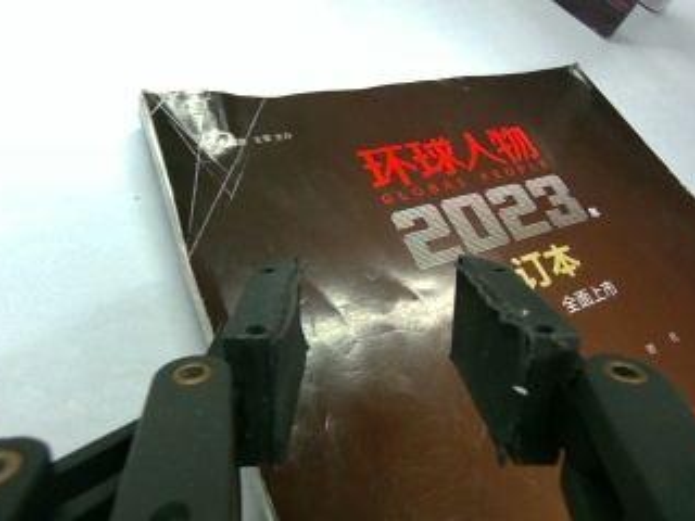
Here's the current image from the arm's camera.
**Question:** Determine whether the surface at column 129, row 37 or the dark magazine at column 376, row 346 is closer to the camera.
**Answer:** The dark magazine at column 376, row 346.

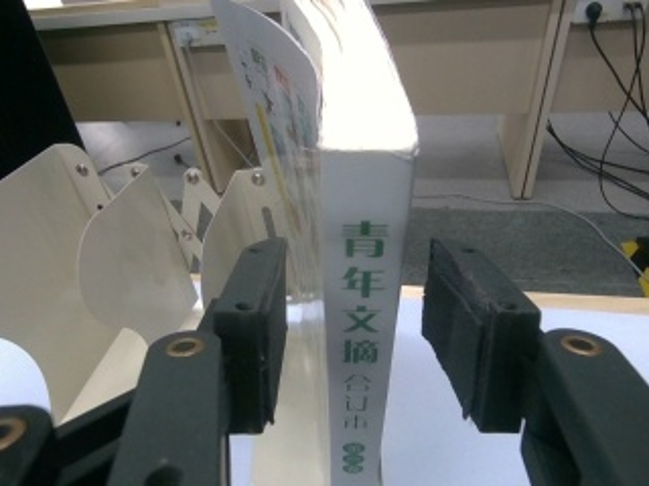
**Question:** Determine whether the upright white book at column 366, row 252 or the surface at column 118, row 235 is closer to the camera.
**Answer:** The upright white book at column 366, row 252.

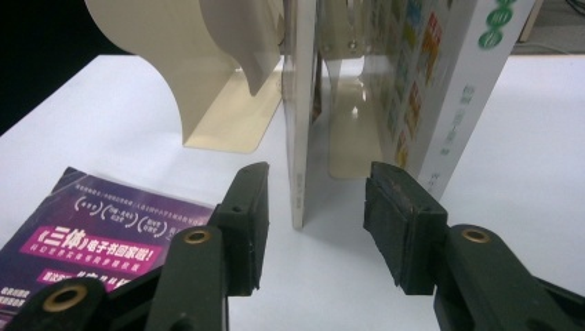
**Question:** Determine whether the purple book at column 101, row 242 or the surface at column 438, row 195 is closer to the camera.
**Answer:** The surface at column 438, row 195.

